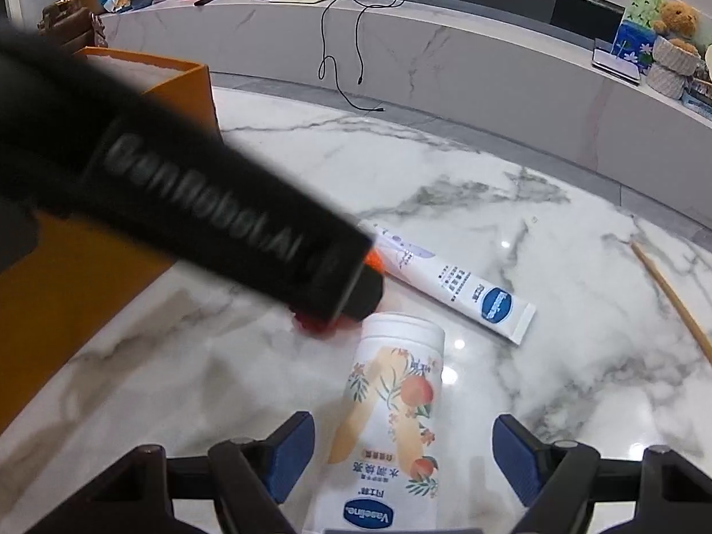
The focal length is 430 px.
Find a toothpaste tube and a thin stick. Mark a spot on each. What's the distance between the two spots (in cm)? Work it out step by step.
Toothpaste tube: at (445, 282), depth ≈ 24.5 cm
Thin stick: at (692, 325), depth ≈ 26.0 cm
Difference across the image ≈ 18.7 cm
Depth difference = 26.0 - 24.5 = 1.5 cm
Total distance = √(difference across the image² + depth difference²) = √(18.7² + 1.5²) = 18.8 cm
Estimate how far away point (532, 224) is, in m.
0.307
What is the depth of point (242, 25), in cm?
117.0
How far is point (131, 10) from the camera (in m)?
1.248
